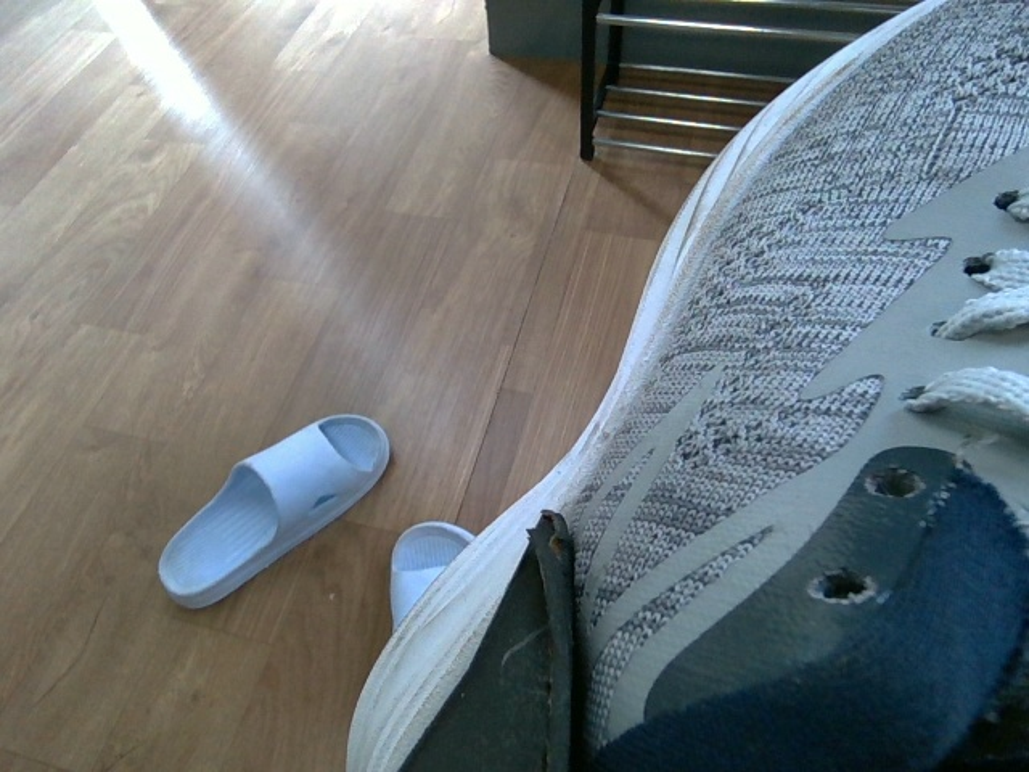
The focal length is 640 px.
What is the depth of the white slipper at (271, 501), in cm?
58.2
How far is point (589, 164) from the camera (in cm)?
88.8
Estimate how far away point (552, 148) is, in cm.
91.5
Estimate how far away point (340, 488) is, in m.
0.61
